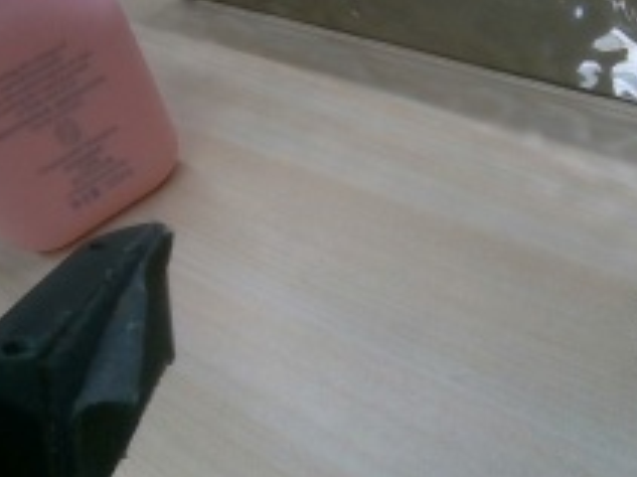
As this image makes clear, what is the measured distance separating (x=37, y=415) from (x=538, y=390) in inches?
4.89

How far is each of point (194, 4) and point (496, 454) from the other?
252mm

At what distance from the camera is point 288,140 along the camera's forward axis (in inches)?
9.39

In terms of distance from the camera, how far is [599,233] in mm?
187

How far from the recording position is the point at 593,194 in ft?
0.647

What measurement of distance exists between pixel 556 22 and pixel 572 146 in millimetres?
41

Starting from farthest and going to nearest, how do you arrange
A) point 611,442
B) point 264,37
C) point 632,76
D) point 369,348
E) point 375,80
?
1. point 264,37
2. point 375,80
3. point 632,76
4. point 369,348
5. point 611,442

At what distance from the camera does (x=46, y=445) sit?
6.7cm

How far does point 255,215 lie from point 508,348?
0.304 feet

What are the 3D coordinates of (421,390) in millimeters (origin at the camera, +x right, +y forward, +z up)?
(26, 164, -38)

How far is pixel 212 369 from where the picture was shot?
181 millimetres

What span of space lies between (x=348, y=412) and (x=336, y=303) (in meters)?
0.034

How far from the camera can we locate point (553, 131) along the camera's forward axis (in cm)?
21.7

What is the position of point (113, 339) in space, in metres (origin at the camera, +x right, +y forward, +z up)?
(-0.024, 0.080, -0.012)

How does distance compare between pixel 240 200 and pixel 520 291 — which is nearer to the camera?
pixel 520 291

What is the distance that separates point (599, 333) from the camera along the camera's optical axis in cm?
16.7

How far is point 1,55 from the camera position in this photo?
0.174 meters

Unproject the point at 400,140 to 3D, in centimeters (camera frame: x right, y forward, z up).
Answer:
(2.9, 22.8, 3.5)

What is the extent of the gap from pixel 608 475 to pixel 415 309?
6.2 cm

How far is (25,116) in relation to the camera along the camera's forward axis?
186 millimetres

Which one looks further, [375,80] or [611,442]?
[375,80]

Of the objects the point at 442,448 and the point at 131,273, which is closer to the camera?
the point at 131,273

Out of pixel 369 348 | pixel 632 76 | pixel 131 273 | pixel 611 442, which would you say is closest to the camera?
pixel 131 273
